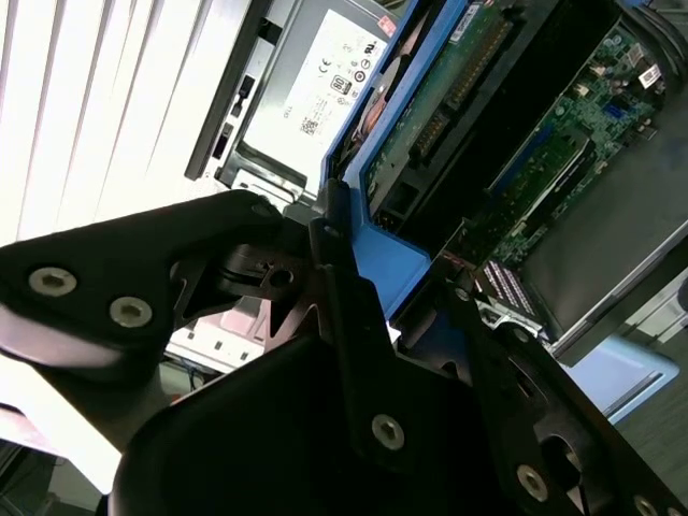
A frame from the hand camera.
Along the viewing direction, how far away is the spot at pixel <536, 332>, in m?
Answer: I'd estimate 0.387 m.
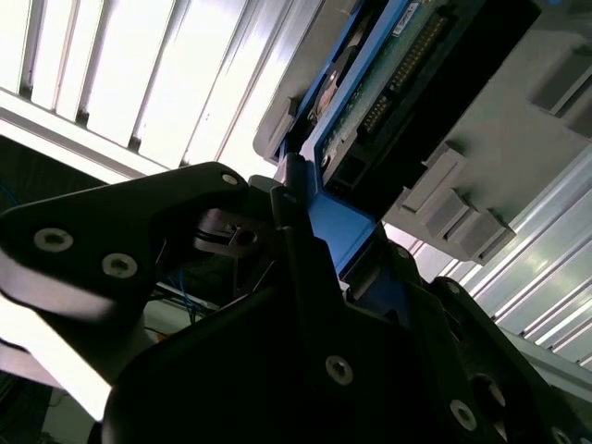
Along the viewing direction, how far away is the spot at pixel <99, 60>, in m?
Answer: I'd estimate 0.245 m.
